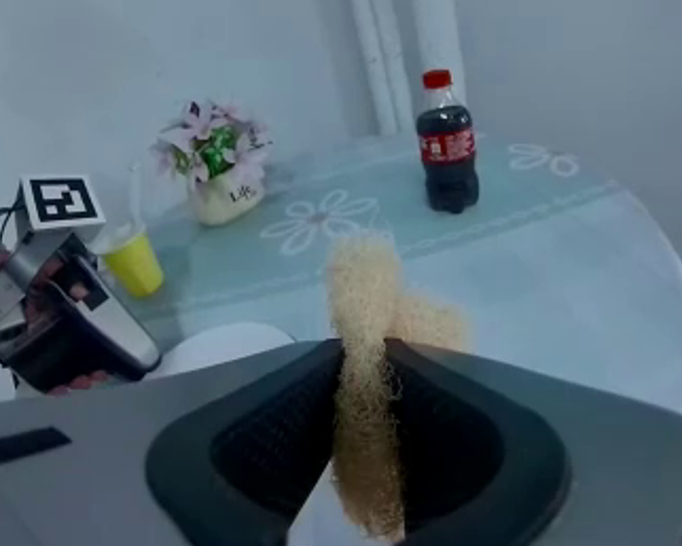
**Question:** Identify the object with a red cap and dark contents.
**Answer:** It is a plastic bottle of dark soda with a red label.

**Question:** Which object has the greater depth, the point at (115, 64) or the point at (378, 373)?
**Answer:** the point at (115, 64)

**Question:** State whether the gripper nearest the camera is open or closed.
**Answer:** Closed around an object

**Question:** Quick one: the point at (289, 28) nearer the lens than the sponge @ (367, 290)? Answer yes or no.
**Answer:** no

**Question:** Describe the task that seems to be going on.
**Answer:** A gripper is holding a piece of tan, fibrous loofah-like material above a table, perhaps to move it or wipe with it.

